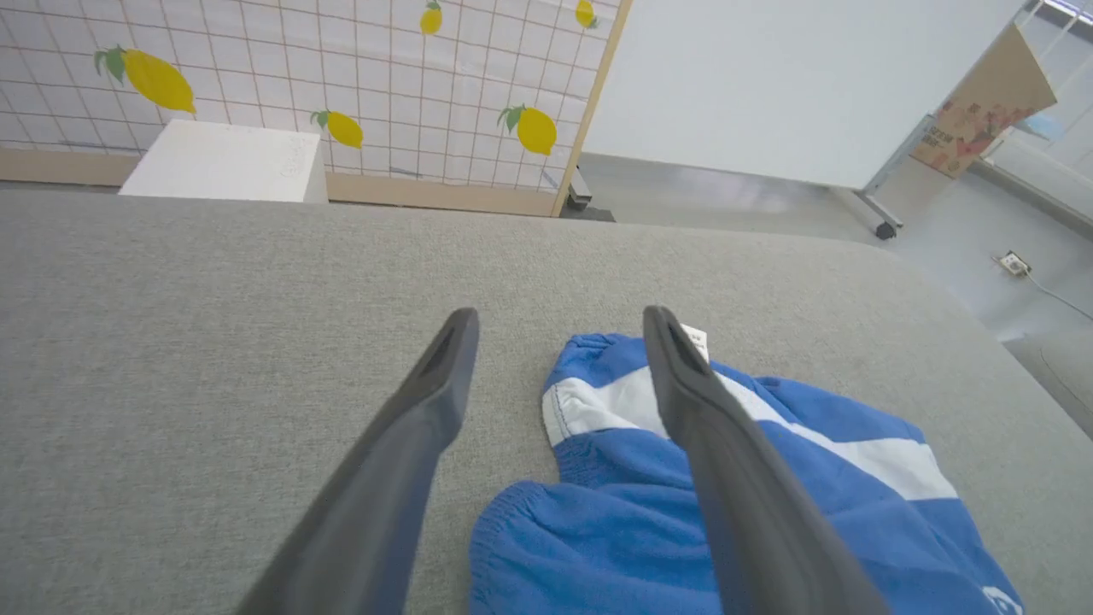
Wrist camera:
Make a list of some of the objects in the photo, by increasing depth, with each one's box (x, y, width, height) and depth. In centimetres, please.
blue and white garment: [470, 335, 554, 280], 14.6 cm
white box: [119, 119, 209, 84], 58.8 cm
lemon print grid panel: [0, 0, 621, 192], 71.6 cm
whiteboard: [583, 0, 440, 189], 104.3 cm

